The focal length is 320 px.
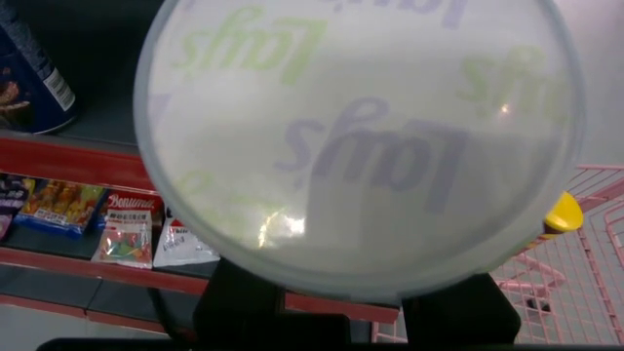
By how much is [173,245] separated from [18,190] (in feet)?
1.362

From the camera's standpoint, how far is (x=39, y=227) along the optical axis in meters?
0.695

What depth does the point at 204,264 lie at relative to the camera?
666 millimetres

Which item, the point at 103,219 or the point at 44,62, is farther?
the point at 103,219

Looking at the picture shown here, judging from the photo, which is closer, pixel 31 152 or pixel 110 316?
pixel 31 152

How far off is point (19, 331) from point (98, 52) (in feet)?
3.633

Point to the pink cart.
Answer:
[585, 263]

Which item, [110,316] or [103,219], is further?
[110,316]

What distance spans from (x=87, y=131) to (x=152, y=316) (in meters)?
0.871

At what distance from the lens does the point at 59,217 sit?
0.692 metres

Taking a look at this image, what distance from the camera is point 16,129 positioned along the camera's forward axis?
0.969ft

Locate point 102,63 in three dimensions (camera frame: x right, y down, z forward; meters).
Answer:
(-0.241, -0.132, 0.371)

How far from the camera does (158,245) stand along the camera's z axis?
67.5 centimetres

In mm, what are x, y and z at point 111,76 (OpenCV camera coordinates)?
(-224, -114, 360)

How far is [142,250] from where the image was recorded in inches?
26.42

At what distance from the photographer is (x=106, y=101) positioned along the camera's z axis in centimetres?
33.7

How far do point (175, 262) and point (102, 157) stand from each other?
421 mm

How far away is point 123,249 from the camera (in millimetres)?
672
